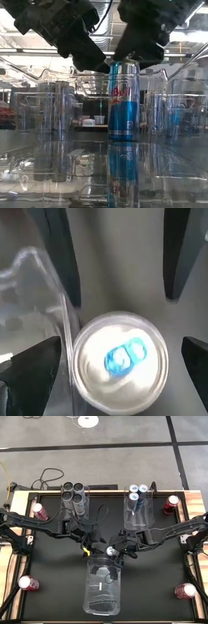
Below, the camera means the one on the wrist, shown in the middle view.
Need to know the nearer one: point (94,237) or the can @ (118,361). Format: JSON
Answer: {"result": "can @ (118,361)"}
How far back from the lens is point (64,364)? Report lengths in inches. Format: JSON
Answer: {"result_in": 9.2}
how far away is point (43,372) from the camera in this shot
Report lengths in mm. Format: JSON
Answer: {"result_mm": 83}
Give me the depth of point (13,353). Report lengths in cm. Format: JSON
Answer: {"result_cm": 24.6}
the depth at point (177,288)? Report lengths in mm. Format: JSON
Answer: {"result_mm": 105}
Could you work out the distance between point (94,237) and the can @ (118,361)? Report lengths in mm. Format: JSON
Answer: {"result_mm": 248}
